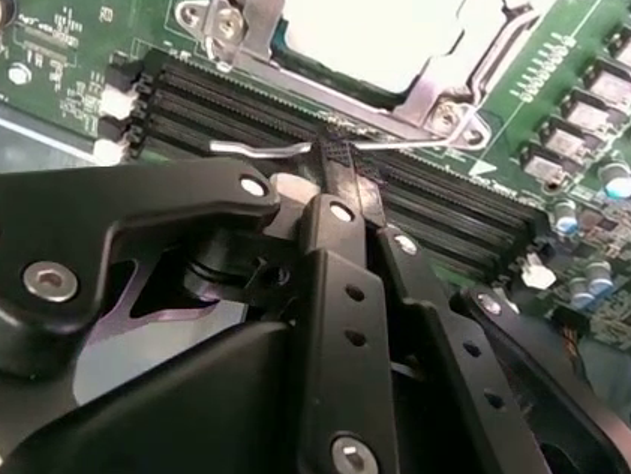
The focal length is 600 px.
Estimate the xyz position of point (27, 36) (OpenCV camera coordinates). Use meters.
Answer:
(-0.094, -0.066, 0.187)

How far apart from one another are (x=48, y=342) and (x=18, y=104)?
0.171m

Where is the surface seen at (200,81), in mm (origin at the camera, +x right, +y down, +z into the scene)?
(-37, -49, 185)

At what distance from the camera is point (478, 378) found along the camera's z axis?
0.288 ft

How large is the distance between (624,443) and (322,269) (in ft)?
0.176

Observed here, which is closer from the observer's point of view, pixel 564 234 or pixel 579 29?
pixel 579 29

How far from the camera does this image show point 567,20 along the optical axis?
0.517 feet

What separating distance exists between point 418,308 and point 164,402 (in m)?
0.050

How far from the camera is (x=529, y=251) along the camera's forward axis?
0.650 feet

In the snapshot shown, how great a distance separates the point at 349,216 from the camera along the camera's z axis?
4.78 inches

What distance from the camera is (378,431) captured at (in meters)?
0.069

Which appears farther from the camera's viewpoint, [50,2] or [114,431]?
[50,2]

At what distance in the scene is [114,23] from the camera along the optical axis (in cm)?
17.9

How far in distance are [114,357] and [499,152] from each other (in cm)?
13.1

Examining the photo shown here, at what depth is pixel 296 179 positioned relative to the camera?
0.440 feet

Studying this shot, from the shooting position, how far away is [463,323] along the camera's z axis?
10.2 cm

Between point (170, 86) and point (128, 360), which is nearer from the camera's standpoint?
point (128, 360)
